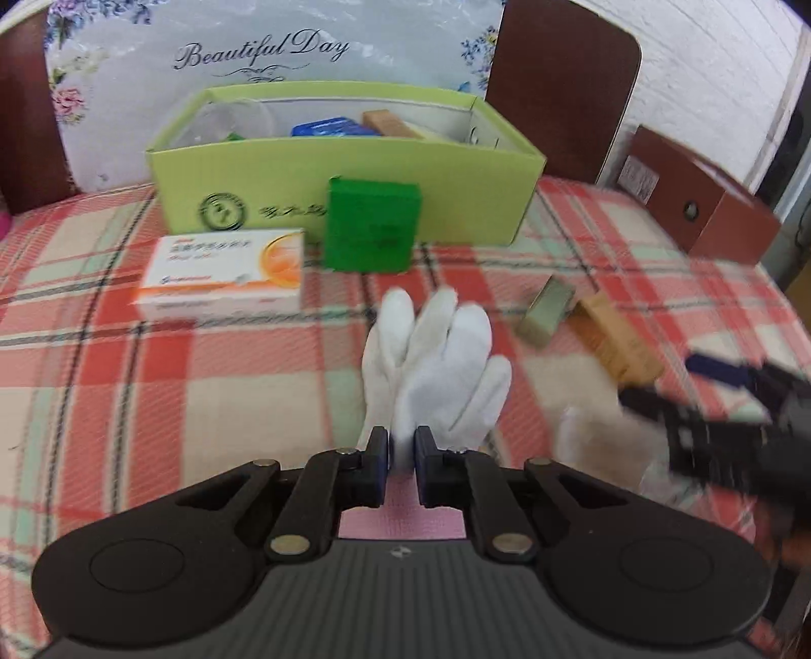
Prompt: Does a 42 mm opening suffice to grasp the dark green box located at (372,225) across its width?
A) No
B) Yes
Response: A)

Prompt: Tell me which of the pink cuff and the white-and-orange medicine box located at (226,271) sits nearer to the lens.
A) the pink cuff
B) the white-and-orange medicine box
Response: A)

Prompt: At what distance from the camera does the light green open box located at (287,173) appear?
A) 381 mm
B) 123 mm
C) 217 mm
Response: C)

